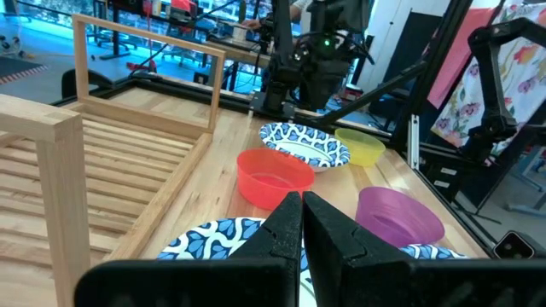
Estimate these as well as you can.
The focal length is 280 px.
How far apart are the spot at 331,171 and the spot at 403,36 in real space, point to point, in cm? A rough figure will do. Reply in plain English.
They're about 589 centimetres apart.
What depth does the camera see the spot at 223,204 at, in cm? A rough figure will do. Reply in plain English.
I'd estimate 38 centimetres.
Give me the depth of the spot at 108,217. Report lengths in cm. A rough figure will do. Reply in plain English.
Roughly 31 centimetres.
